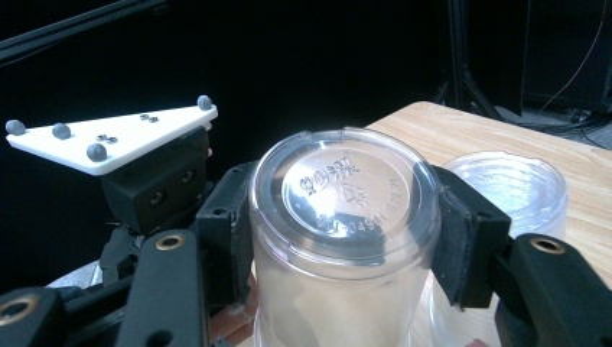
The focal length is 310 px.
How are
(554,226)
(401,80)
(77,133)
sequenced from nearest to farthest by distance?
(554,226) < (77,133) < (401,80)

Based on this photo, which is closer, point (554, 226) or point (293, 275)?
point (293, 275)

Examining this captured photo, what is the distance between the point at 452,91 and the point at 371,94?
0.44 metres

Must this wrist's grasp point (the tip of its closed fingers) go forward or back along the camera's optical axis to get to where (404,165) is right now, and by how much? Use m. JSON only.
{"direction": "back", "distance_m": 0.021}

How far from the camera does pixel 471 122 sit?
522 millimetres

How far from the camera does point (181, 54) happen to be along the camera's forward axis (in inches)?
32.91

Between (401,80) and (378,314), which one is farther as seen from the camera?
(401,80)

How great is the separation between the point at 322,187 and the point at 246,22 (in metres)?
0.94

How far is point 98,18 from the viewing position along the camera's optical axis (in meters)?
0.71

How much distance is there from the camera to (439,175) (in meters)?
0.09

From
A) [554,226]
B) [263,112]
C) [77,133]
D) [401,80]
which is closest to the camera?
[554,226]

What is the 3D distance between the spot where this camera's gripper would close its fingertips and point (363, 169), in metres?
0.03

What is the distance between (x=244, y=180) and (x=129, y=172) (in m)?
0.08

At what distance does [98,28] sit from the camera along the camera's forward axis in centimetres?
71.7

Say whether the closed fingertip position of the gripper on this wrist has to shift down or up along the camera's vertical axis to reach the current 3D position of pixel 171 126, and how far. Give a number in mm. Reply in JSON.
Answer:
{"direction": "up", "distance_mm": 28}

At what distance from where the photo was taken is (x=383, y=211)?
8.1 centimetres

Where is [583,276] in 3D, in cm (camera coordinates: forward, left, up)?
(5.7, -5.1, -1.9)

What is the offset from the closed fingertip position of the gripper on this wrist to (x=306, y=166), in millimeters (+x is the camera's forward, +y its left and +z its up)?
(-21, 8, 8)

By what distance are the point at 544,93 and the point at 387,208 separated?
1605 millimetres

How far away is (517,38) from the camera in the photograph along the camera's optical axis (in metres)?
1.23

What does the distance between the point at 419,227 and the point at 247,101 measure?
37.81 inches

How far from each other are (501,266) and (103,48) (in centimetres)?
90.3

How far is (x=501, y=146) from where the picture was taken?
0.44m

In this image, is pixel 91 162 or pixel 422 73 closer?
pixel 91 162

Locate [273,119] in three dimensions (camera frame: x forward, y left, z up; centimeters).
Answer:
(105.4, 10.7, 18.0)

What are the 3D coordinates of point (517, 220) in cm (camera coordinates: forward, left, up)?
(11.4, -7.7, -1.7)

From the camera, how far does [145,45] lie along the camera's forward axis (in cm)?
78.2
